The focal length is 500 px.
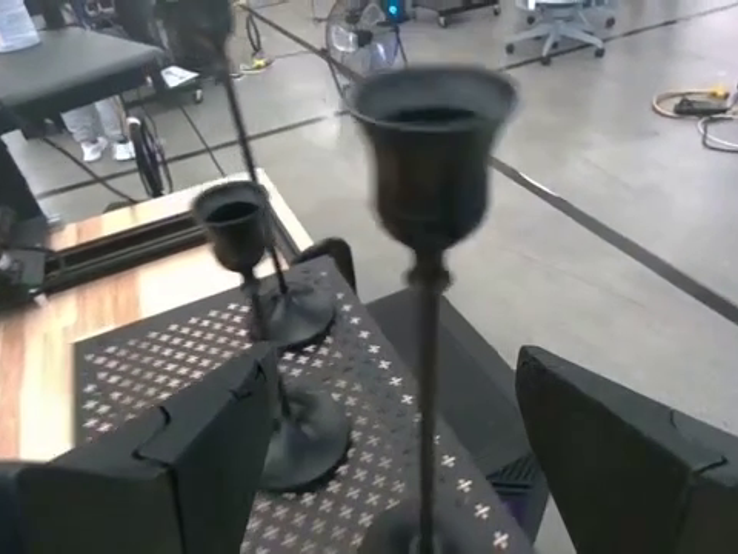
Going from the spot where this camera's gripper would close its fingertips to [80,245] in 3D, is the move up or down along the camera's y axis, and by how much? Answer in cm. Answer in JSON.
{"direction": "up", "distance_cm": 6.4}

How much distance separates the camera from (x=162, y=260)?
67.9 centimetres

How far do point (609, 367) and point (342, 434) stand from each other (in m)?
1.463

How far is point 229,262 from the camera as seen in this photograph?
0.654 feet

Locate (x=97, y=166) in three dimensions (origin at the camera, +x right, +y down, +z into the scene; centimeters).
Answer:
(-159.9, -64.7, 288.6)

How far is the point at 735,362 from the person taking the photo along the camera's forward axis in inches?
59.59

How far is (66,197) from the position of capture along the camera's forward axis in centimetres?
263.9

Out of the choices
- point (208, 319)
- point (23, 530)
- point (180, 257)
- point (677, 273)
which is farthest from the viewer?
point (677, 273)

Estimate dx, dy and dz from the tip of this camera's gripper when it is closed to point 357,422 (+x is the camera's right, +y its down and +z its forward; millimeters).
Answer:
(-14, 69, 194)

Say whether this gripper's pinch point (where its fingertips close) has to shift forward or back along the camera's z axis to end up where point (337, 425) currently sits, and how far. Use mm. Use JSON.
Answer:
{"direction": "forward", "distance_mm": 182}

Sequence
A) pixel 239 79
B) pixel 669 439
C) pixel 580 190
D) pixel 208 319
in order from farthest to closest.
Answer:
1. pixel 239 79
2. pixel 580 190
3. pixel 208 319
4. pixel 669 439

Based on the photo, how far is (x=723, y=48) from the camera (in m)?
3.428

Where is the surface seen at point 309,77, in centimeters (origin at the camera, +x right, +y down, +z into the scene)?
(-44.1, -147.4, 370.2)

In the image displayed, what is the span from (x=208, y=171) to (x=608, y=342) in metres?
2.126

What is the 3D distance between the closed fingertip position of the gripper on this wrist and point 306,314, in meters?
0.256

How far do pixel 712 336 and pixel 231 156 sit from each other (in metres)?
2.401

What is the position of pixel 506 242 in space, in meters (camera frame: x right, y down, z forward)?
(0.554, -0.140, 2.050)

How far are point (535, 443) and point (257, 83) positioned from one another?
4.003 meters

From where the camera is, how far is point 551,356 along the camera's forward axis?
3.75 inches

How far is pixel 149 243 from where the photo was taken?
690 millimetres

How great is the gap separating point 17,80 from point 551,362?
3.810ft

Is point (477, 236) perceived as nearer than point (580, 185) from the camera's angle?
Yes

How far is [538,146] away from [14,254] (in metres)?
2.481

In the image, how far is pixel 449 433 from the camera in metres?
0.295

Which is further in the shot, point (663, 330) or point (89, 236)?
point (663, 330)

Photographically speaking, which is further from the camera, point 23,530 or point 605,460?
point 605,460

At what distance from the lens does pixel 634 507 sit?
6.8cm
